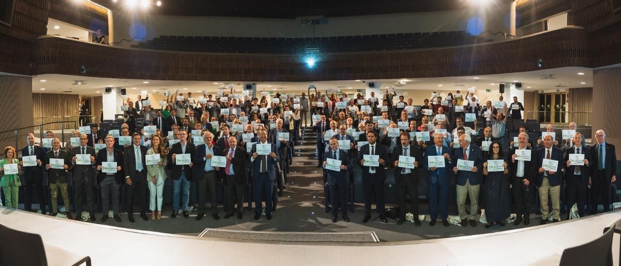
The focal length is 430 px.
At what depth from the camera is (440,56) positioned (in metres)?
19.1

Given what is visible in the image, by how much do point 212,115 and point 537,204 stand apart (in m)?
10.6

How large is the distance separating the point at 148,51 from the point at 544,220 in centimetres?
1691

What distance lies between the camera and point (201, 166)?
835 centimetres

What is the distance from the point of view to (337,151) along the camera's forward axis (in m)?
7.92

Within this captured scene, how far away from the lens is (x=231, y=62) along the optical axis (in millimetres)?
20609

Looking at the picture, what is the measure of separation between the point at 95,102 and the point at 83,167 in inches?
1030

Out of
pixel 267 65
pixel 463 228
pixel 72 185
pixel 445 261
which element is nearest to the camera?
pixel 445 261

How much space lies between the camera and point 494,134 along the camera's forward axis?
11938 millimetres

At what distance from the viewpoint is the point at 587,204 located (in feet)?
25.8

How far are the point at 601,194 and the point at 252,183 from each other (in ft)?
21.2

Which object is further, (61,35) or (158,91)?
(158,91)

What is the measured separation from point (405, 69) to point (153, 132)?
41.8ft

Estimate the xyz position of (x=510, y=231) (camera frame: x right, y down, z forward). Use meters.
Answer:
(2.30, 1.14, 4.94)

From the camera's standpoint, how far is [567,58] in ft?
46.6

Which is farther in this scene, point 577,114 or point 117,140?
point 577,114

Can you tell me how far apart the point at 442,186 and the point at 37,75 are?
14604 millimetres

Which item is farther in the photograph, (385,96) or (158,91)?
(158,91)

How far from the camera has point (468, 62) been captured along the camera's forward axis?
18297 millimetres

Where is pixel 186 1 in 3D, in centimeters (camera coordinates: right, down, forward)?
(-661, -697, 2283)

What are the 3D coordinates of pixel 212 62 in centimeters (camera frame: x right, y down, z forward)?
(-465, -332, 2033)

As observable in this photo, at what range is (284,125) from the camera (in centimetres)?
1421

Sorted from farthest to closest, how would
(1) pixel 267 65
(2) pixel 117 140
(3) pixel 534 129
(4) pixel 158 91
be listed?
(4) pixel 158 91, (1) pixel 267 65, (3) pixel 534 129, (2) pixel 117 140
